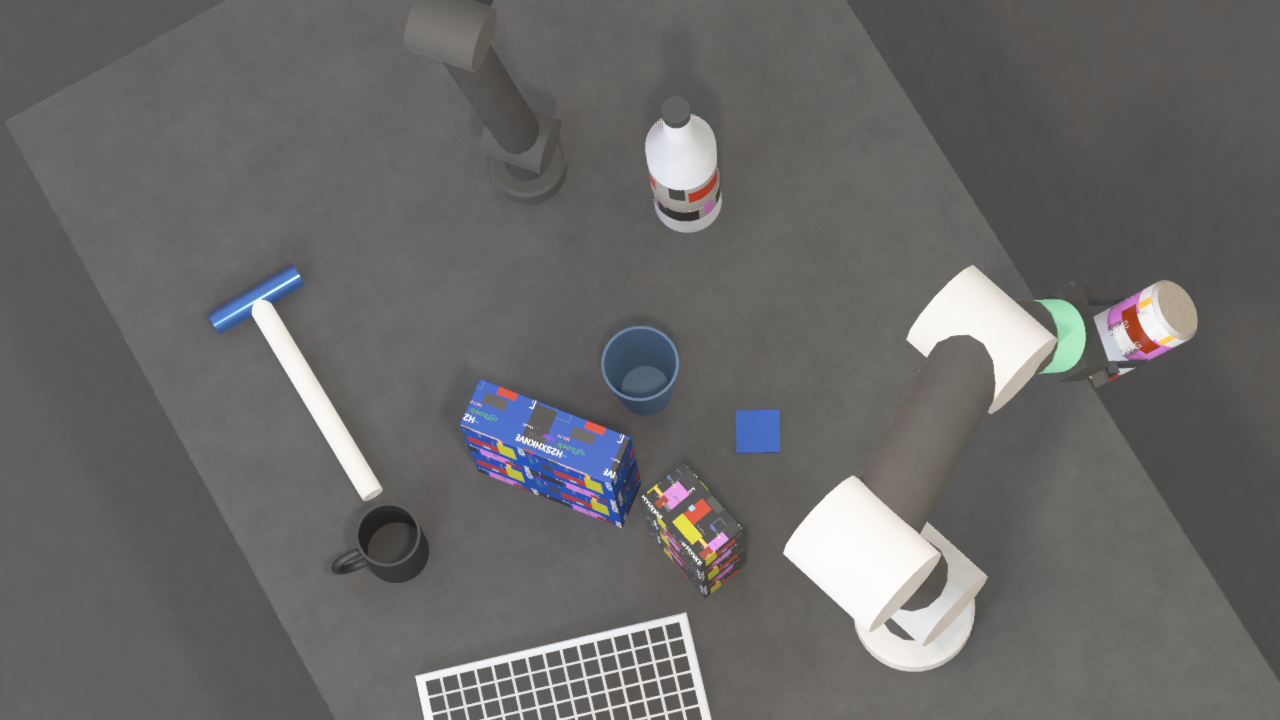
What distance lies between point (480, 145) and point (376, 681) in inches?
23.40

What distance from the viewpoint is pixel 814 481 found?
12.994ft

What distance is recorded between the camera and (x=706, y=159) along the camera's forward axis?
3.862 m

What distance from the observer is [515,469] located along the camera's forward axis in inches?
153.20

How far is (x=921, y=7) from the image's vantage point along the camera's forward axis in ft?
15.938

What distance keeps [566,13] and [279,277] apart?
449mm

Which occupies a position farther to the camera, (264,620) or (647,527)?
(264,620)

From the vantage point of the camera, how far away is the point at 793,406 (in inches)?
156.89

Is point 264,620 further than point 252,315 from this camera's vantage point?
Yes

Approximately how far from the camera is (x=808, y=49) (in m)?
4.098

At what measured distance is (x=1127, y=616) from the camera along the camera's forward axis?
153.57 inches

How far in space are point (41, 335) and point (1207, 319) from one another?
153.7 cm

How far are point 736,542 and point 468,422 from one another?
12.18 inches

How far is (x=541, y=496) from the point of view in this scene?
397.3 cm

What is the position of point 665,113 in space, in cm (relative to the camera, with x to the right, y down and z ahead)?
(2.7, -25.7, 376.7)

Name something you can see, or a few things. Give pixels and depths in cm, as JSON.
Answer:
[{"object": "tile", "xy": [758, 431], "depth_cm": 397.6}, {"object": "can", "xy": [1147, 323], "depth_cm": 364.4}]

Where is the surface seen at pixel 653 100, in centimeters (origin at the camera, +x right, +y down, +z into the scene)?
(1.5, -29.3, 409.1)
